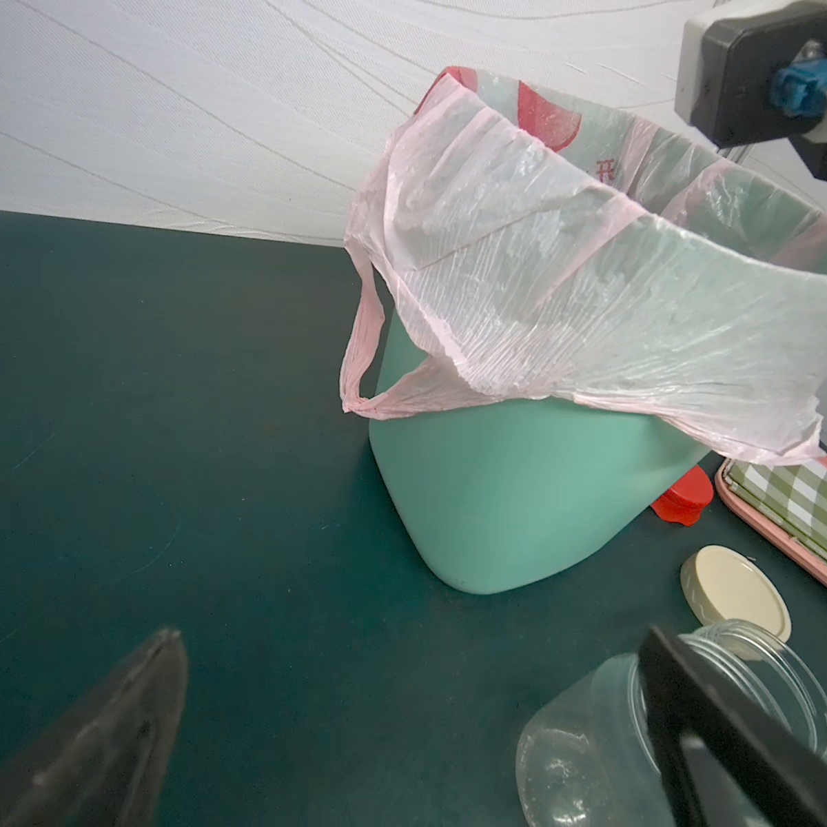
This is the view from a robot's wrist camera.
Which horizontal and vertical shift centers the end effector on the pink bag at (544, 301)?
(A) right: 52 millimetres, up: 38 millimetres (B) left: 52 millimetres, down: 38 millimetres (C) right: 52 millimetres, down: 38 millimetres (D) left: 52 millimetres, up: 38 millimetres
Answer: (A) right: 52 millimetres, up: 38 millimetres
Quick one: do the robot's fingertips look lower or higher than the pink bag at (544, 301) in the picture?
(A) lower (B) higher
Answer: (A) lower
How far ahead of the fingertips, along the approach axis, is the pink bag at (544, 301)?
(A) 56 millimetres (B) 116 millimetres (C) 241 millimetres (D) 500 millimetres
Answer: (B) 116 millimetres
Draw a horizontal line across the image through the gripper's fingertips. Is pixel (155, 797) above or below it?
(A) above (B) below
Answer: (B) below
